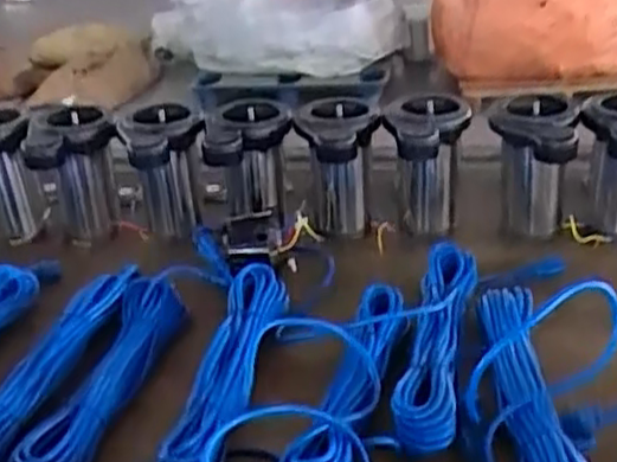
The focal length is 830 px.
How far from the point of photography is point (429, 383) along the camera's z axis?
2.891ft

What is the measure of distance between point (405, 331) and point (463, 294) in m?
0.096

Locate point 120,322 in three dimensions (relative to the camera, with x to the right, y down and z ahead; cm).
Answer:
(-25.9, 12.6, 114.5)

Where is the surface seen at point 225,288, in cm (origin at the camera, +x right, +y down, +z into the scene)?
(-11.2, 7.8, 112.6)

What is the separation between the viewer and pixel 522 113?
1147 mm

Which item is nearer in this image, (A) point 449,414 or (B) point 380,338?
(A) point 449,414

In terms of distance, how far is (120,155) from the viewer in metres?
1.361

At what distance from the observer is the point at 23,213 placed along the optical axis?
1.355 m

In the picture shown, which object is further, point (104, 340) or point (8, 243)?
point (8, 243)

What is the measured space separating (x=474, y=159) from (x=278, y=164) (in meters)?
0.354

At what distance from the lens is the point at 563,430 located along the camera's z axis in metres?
0.818

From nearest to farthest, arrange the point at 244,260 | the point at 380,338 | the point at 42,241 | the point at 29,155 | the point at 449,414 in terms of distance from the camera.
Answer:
the point at 449,414, the point at 380,338, the point at 244,260, the point at 29,155, the point at 42,241

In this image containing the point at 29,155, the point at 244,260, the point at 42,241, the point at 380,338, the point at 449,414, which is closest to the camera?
the point at 449,414

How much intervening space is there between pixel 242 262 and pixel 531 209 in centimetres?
43.1

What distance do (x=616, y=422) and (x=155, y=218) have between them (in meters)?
0.847

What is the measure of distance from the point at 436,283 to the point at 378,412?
0.682 feet

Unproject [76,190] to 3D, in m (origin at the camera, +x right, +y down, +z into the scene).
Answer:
(-0.377, -0.066, 1.364)

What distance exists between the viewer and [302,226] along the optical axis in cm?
119.3

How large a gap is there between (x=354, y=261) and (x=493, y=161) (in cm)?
40.0

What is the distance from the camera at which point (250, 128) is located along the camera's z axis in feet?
3.866

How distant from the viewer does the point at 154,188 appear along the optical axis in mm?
1348

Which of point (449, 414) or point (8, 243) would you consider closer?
point (449, 414)

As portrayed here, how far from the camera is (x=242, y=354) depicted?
0.929 meters
